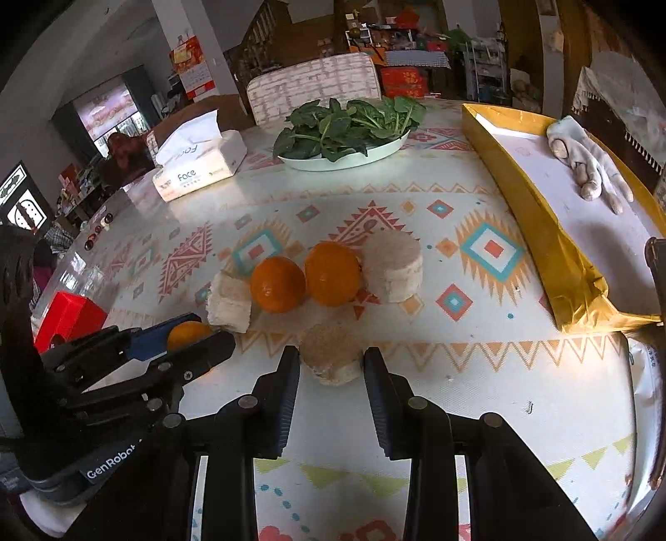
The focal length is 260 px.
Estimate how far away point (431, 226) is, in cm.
17.5
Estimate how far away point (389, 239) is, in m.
0.14
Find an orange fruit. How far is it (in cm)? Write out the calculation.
Pixel: (278, 280)
Edges: (258, 264), (298, 305)
Size in the image = √((298 - 258)² + (305 - 264)²) = 57 px
Real size ≈ 3.3 cm
Depth = focal length × real size / size in the image = 260 × 3.3 / 57 = 15.1 cm
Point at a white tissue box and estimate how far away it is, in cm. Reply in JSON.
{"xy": [202, 164], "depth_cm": 29.8}
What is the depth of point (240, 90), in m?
2.02
